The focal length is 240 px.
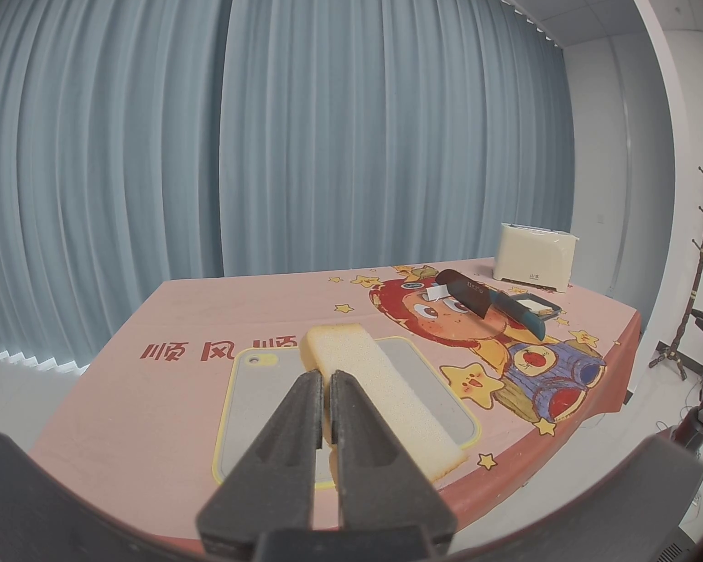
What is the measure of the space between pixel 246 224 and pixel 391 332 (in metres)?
0.88

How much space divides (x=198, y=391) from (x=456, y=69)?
6.164 ft

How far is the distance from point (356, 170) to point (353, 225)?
0.28 meters

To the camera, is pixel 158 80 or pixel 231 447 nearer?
pixel 231 447

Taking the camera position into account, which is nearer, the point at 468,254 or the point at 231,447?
the point at 231,447

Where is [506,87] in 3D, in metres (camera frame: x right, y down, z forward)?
(1.204, -1.372, 1.262)

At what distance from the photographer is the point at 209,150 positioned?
0.81 metres

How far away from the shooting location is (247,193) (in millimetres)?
955

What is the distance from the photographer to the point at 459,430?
0.22 meters

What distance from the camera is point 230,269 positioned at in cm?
100.5

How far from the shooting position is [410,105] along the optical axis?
107.9 centimetres

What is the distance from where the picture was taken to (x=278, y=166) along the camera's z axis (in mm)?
973

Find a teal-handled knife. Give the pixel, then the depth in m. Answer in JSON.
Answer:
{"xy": [484, 300], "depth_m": 0.436}

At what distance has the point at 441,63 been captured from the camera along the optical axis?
104.8 cm

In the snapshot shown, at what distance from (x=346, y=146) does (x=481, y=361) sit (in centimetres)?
106.5

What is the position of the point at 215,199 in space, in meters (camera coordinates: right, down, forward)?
(-0.595, -0.355, 0.898)

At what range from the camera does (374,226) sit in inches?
48.69
